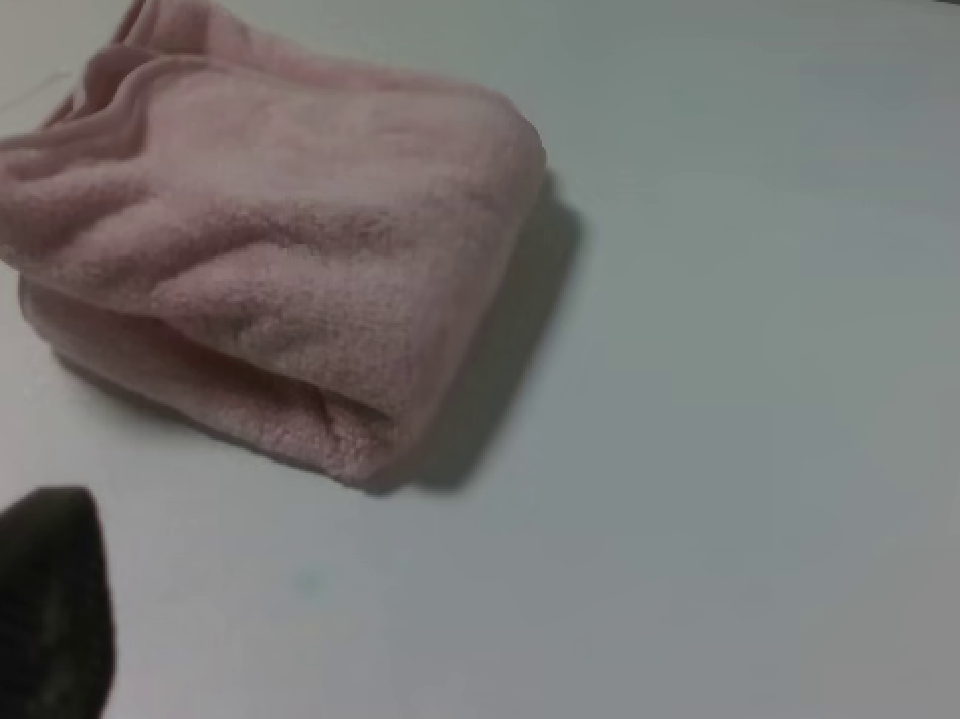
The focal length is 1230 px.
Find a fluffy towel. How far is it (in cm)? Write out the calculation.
Location: (255, 229)
Edge pixels: (41, 129), (482, 316)
Size in pixels = √((482 - 41)² + (316 - 129)²) = 479 px
Physical size ≈ 16.7 cm
Distance = focal length · physical size / size in pixels = 1230 · 16.7 / 479 = 42.9 cm
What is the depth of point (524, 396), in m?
0.465
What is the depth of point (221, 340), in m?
0.421
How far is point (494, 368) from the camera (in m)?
0.473
